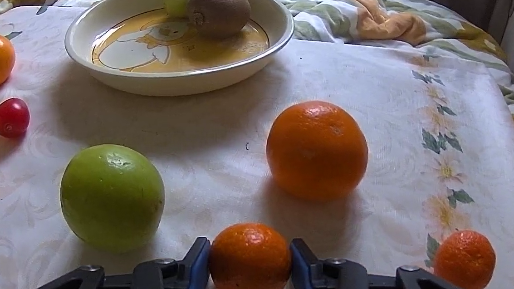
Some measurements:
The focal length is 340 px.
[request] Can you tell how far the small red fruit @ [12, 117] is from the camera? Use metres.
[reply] 0.198 metres
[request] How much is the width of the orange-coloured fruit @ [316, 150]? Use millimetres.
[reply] 55 millimetres
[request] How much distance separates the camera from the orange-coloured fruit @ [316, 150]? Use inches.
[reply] 6.6 inches
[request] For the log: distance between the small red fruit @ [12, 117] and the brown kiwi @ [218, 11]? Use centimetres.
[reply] 18.9 centimetres
